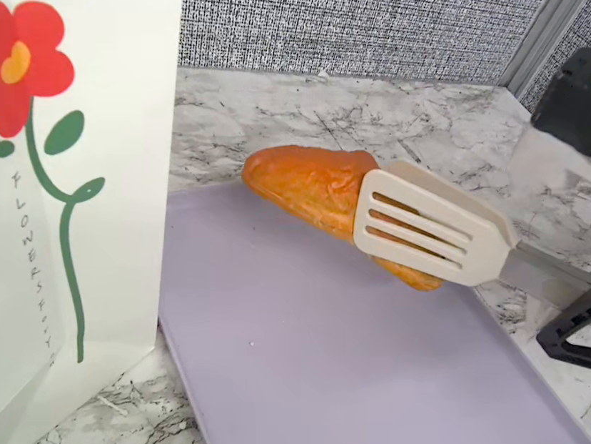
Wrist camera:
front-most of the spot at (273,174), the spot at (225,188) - The spot at (273,174).
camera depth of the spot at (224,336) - 0.336 metres.
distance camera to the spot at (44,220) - 0.185 metres.
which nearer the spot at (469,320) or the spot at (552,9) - The spot at (469,320).
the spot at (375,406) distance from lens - 0.336 metres.
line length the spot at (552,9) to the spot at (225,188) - 0.625 metres.
